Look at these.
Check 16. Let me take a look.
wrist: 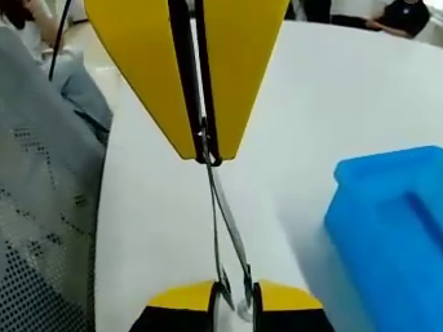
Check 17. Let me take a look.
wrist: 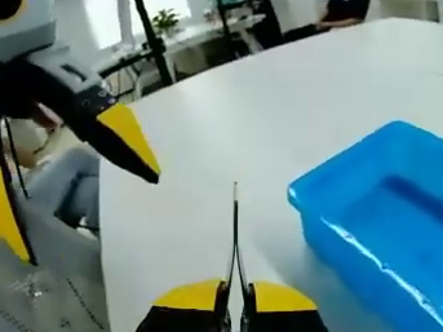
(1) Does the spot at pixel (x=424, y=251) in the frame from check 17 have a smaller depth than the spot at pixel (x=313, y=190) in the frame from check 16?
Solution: yes
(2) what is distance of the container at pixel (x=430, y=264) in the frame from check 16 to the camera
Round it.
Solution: approximately 0.15 meters
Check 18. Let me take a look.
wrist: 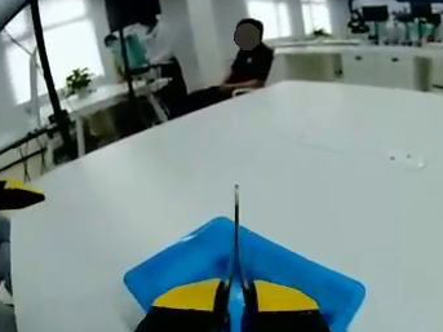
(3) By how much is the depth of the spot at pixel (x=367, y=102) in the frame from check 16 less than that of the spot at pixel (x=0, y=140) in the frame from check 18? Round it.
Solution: 0.36 meters
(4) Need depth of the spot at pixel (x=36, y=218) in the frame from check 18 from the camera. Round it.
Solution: approximately 0.43 meters
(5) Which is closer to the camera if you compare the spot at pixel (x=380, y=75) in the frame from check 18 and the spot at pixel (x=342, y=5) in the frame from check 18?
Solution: the spot at pixel (x=380, y=75) in the frame from check 18
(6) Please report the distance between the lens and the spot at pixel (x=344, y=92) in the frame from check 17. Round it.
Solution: approximately 0.38 meters
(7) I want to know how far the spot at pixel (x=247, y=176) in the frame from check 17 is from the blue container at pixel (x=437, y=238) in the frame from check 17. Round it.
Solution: approximately 0.19 meters
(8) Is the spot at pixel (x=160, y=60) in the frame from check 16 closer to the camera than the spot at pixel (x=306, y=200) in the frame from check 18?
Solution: yes
